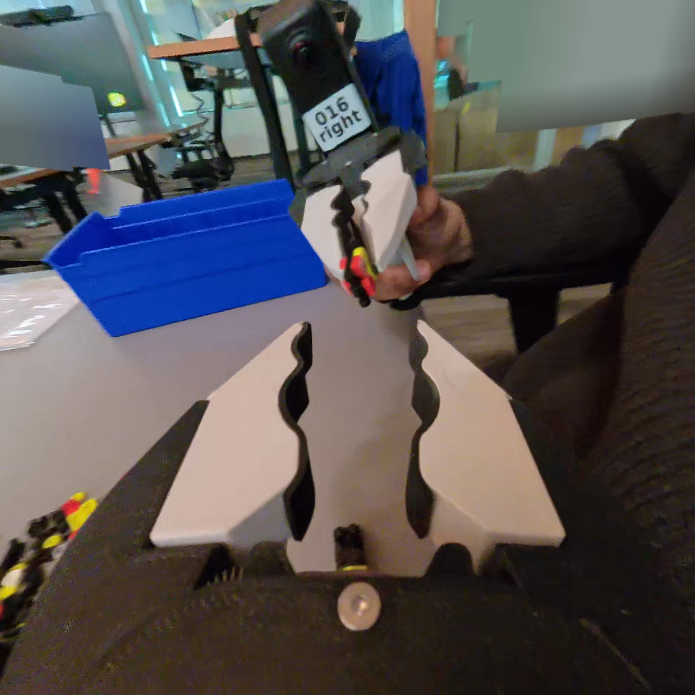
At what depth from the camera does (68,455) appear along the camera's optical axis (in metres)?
0.293

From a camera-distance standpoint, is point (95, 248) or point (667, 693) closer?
point (667, 693)

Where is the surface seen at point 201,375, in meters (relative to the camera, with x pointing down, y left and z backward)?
(0.029, 0.143, -0.359)

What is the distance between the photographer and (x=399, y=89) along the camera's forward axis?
6.049 ft

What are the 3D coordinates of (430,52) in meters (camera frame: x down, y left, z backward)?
(-1.786, -0.510, -2.245)

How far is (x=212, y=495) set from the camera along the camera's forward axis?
0.229ft

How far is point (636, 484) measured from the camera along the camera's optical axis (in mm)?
115

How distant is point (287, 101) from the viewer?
480.3 centimetres

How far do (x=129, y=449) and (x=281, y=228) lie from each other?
10.60 inches

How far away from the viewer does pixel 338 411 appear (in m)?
0.295

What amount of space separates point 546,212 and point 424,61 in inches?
99.98

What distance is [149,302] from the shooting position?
1.406 ft

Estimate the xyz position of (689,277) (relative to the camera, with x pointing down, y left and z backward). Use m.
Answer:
(-0.033, -0.164, -0.166)

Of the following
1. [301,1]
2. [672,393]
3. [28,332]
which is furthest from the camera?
[28,332]

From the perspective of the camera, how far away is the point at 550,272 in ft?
1.184

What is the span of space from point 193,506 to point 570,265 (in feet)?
1.279

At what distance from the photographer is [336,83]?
23.7cm

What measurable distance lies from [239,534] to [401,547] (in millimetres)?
167

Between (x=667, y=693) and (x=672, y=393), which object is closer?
(x=667, y=693)

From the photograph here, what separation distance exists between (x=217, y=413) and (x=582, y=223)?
1.193 ft

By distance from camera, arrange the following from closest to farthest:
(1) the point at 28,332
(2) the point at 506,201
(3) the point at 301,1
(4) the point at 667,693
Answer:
(4) the point at 667,693 → (3) the point at 301,1 → (2) the point at 506,201 → (1) the point at 28,332

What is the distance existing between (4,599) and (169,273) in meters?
0.305

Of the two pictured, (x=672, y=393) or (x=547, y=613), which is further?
(x=672, y=393)
